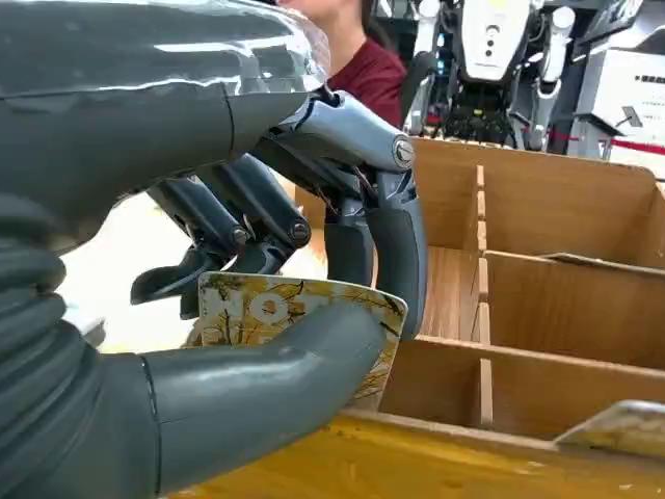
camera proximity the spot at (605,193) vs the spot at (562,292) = the spot at (562,292)
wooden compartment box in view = true
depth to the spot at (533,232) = 24.3 centimeters
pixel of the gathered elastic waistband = no gathered elastic waistband in this image
